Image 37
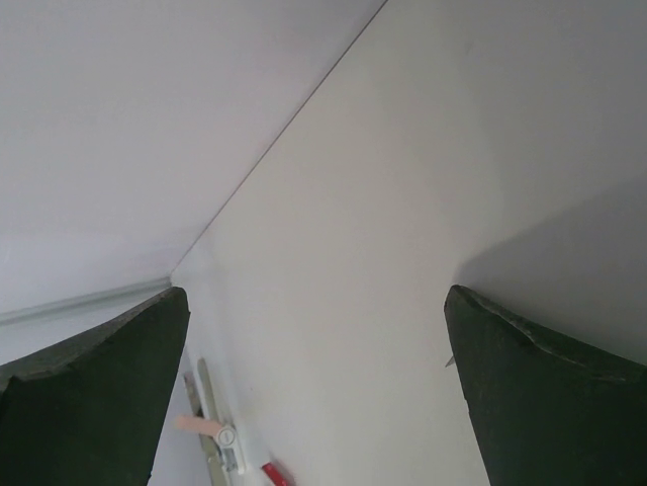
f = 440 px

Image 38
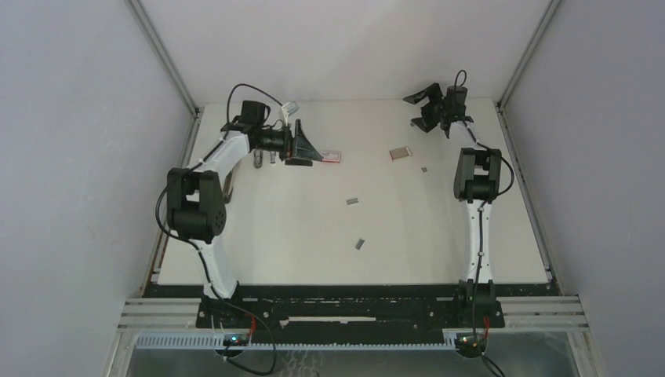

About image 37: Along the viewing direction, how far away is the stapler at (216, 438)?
555 millimeters.
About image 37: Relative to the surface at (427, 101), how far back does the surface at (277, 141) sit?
120 millimeters.
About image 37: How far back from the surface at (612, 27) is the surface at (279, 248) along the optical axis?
207 millimeters.
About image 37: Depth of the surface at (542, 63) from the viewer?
111 millimeters.
